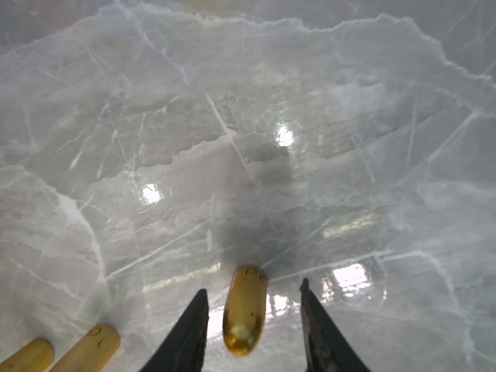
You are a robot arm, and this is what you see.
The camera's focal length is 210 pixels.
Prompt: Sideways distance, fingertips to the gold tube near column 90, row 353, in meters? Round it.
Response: left by 0.09

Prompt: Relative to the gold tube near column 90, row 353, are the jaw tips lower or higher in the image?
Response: higher

